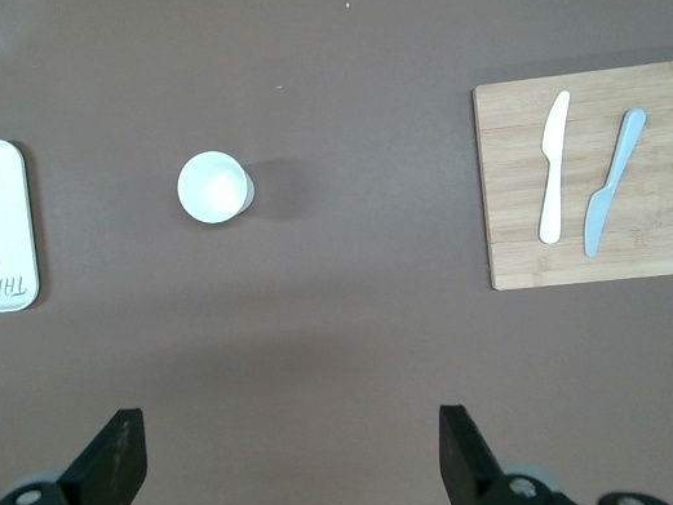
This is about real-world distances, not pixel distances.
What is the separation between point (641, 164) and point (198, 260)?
53.3 cm

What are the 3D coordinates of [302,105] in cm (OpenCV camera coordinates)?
(-4.1, -17.8, 59.8)

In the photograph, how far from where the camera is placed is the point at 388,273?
0.61 metres

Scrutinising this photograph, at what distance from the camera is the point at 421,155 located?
59.4cm

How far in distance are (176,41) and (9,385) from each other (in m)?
0.50

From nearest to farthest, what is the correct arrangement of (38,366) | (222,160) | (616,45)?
1. (222,160)
2. (616,45)
3. (38,366)

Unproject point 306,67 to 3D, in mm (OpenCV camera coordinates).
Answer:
(-36, -223, 595)

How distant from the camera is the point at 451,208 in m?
0.60

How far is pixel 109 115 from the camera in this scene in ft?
2.02

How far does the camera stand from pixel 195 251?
0.62 metres

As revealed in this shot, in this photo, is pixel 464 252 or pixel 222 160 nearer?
pixel 222 160

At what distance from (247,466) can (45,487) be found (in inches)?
22.54

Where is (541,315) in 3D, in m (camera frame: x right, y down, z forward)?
(0.243, 0.075, 0.598)

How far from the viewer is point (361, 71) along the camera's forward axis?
0.59m

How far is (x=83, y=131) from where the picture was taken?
2.027 feet

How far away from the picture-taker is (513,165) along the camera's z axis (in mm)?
578

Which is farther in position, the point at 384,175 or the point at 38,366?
the point at 38,366

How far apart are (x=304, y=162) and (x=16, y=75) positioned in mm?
390

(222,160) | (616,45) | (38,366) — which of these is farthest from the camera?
(38,366)

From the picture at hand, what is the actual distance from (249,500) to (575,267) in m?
0.49

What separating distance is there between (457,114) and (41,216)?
1.762 ft

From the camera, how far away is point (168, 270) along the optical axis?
24.57 inches
